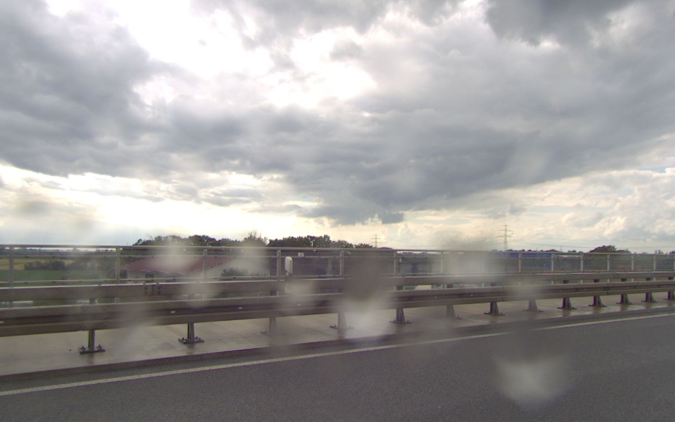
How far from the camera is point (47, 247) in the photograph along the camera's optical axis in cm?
832

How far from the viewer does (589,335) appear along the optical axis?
819 centimetres

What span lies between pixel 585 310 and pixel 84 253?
1071 cm

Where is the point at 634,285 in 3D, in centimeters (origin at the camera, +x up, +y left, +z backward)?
(-194, -782, -1322)

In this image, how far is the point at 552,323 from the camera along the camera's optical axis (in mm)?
9180

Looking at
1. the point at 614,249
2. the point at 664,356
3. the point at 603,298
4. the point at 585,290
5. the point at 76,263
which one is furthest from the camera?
the point at 614,249

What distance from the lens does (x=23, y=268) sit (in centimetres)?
806

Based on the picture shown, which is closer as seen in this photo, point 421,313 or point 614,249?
point 421,313

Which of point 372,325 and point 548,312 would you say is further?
point 548,312

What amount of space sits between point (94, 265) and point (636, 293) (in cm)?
1517

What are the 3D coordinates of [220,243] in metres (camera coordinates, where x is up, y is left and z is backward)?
(-0.68, 2.57, -10.20)

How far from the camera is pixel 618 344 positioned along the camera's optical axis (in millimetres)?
7463

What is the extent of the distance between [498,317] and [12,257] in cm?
913

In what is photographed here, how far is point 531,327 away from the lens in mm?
8718

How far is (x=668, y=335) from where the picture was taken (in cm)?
843

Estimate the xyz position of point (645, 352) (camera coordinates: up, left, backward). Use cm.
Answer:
(-191, -428, -692)

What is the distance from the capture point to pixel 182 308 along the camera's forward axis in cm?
630

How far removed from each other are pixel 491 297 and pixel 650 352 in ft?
12.2

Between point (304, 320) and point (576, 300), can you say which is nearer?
point (304, 320)

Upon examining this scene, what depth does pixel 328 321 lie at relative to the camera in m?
7.91

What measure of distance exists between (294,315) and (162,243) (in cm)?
314

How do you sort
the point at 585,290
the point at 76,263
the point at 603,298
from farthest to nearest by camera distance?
the point at 603,298 > the point at 585,290 > the point at 76,263

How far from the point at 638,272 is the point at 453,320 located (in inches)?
322
